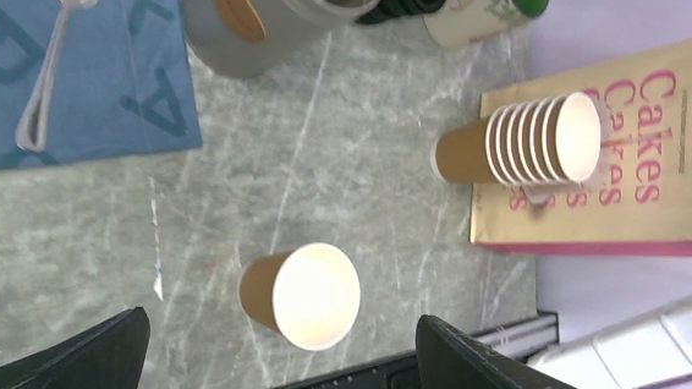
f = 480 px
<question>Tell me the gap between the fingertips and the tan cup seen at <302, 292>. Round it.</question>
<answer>Approx. 0.24 m.</answer>
